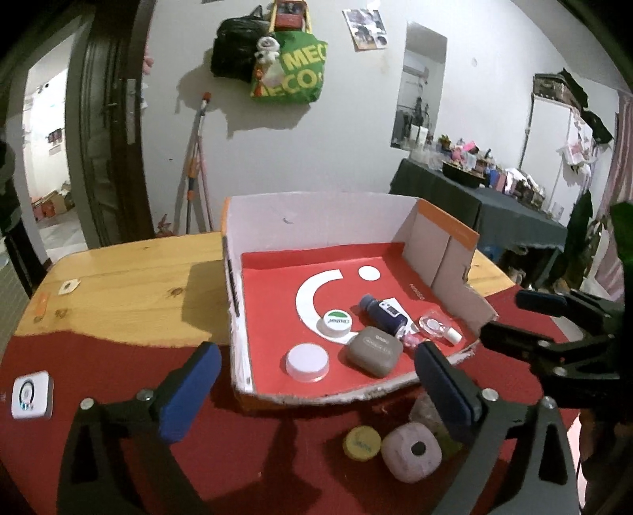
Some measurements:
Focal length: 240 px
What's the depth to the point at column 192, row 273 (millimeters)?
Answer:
323 mm.
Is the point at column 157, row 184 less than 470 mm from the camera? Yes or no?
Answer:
No.
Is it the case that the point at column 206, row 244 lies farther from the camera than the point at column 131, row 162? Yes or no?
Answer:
No.
